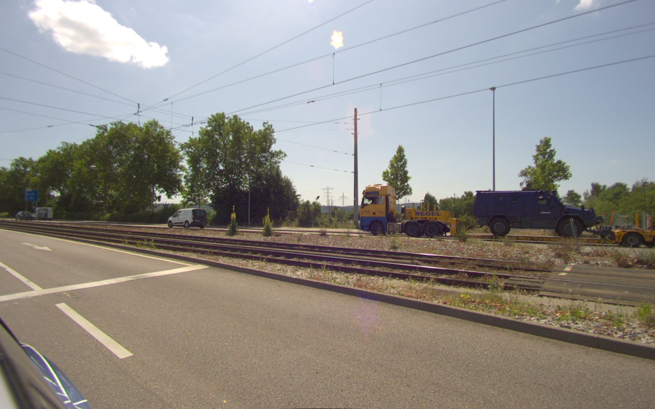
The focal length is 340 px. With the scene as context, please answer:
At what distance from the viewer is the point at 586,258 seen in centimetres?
1034

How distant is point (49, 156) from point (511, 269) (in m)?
94.0

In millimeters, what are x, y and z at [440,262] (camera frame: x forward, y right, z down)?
(10362, 3589, 1761)

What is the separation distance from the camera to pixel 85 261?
9.47 meters

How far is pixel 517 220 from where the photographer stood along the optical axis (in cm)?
2111

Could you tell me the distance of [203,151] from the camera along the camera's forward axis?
4146 cm

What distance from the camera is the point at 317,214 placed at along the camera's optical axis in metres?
38.1

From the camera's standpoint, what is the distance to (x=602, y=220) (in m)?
19.2

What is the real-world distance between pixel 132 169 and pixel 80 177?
75.6ft

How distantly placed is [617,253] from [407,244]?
7.21m

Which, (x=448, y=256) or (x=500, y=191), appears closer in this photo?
(x=448, y=256)

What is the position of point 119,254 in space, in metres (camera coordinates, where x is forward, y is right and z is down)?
(10.87, -6.47, 1.59)

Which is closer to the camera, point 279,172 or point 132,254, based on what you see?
point 132,254

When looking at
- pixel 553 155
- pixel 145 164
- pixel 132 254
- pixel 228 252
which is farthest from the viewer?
pixel 145 164

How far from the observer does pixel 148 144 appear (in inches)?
2201

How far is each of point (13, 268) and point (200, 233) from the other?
15.8m

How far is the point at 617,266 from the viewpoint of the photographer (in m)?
9.19

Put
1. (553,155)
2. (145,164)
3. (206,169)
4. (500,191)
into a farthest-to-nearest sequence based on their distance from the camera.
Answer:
(145,164) → (206,169) → (553,155) → (500,191)

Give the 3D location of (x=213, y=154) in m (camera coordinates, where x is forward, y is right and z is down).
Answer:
(42.17, -13.52, -5.91)

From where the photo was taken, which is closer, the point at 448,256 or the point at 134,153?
the point at 448,256

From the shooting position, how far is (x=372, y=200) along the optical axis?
84.1 ft

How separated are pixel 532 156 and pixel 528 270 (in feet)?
78.8

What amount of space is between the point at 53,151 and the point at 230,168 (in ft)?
190
